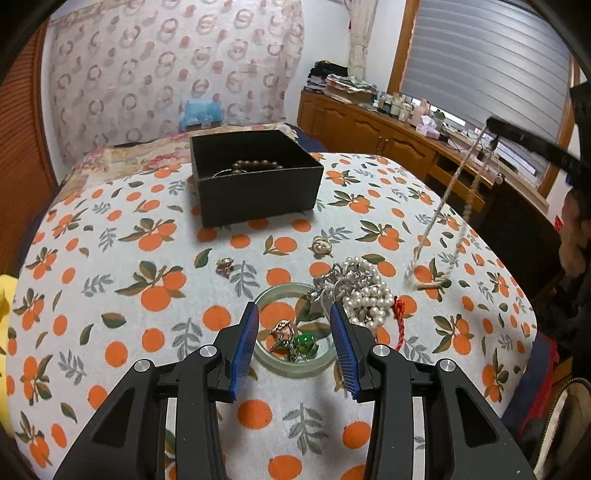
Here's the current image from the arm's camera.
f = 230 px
i need the depth for the point at (204, 92)
a: 82.8 centimeters b: 150.3 centimeters c: 45.6 centimeters d: 25.2 centimeters
Answer: b
From the viewpoint of this shot, is the point at (226, 267) under 10 centimeters away?
a: Yes b: No
Answer: b
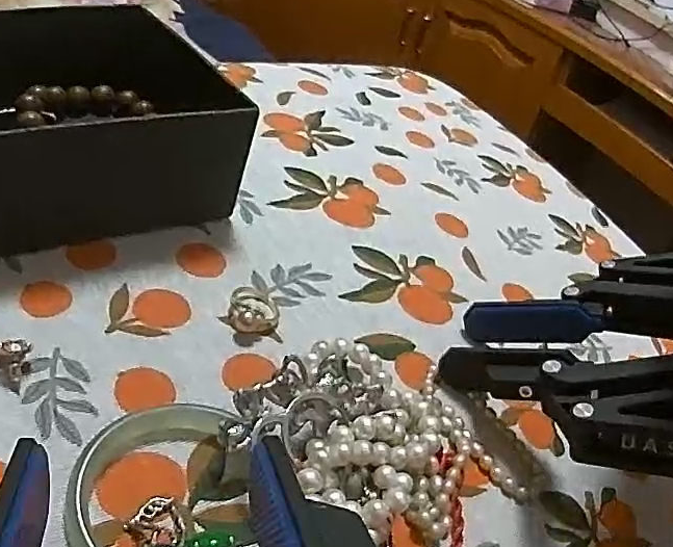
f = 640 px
i need the depth for the point at (198, 506)
a: 10.4 centimeters b: 6.1 centimeters c: 17.7 centimeters
Answer: c
From the viewpoint of this shot, is the point at (226, 181) under 58 centimeters away?
a: Yes b: No
Answer: a
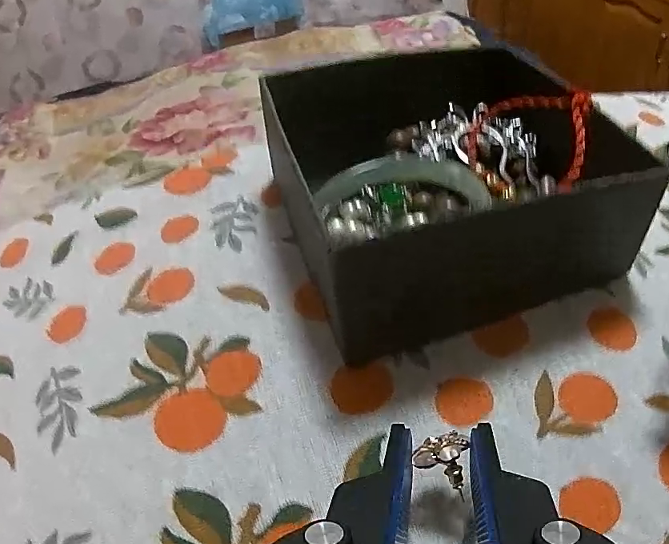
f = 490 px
i need the depth for the point at (132, 194)
a: 25.4 centimeters b: 11.7 centimeters c: 5.4 centimeters d: 2.5 centimeters
Answer: a
From the viewpoint of this shot, is the point at (650, 167) under 6 centimeters away?
a: No b: Yes
Answer: a
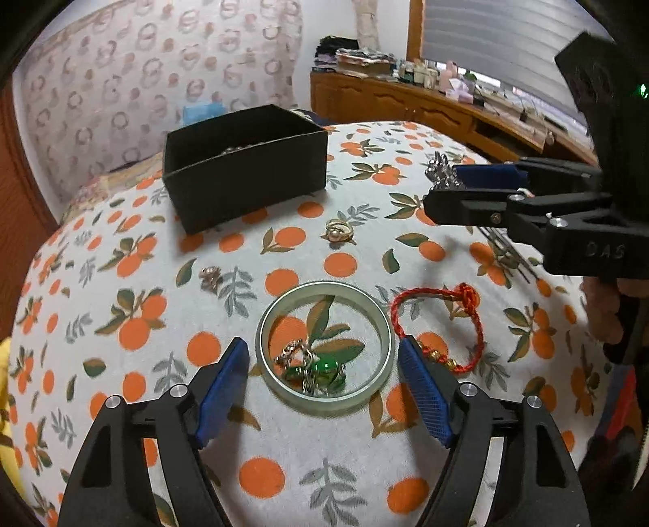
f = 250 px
i need the depth for the point at (519, 220)
a: 3.8 centimeters b: 7.5 centimeters c: 2.7 centimeters d: 5.3 centimeters
Answer: b
From the viewpoint of this shot, is the point at (413, 474) under 13 centimeters away?
a: No b: Yes
Answer: b
